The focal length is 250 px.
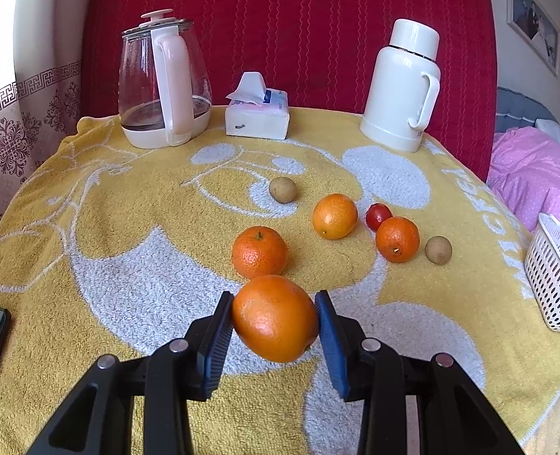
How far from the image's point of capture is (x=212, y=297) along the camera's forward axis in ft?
0.55

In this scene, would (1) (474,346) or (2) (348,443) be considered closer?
(2) (348,443)

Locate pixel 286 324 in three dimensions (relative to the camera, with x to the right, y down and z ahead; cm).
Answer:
(0.3, 3.9, 9.6)

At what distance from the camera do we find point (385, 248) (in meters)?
0.20

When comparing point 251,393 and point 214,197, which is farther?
point 214,197

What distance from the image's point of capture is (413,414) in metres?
0.11

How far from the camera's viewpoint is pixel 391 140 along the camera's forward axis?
400 millimetres

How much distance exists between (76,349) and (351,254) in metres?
0.23

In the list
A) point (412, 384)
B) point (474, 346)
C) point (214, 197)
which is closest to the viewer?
point (412, 384)

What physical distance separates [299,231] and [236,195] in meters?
0.07

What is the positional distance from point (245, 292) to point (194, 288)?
0.267 feet

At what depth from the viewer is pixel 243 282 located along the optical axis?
0.18 meters

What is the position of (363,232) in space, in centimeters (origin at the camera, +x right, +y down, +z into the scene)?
(8.0, 0.5, 23.2)

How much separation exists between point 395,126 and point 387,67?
0.348 ft

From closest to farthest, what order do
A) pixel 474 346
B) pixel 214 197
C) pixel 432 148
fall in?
pixel 474 346
pixel 214 197
pixel 432 148

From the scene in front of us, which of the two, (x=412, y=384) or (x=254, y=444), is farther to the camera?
(x=254, y=444)

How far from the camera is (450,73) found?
707 millimetres

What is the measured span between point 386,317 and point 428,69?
0.39 m

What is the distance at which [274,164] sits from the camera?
0.29m

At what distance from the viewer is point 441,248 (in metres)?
0.20

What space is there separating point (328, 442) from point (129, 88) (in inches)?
16.95

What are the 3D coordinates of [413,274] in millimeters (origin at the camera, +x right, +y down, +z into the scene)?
(120, 42, 200)

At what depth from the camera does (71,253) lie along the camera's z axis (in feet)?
0.55
